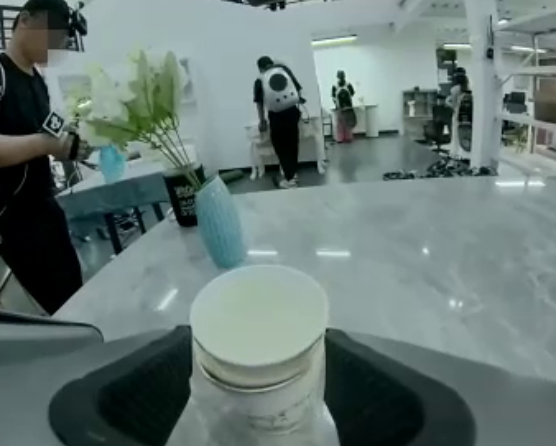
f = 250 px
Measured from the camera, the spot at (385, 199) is 48 cm away.
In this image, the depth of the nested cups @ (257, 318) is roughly 11 cm.
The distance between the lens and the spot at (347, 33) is 401 cm.
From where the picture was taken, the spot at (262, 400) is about 11 cm away.
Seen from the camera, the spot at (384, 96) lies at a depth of 449 cm.
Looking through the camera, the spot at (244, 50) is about 296 cm away.
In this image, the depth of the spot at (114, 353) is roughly 6 cm.
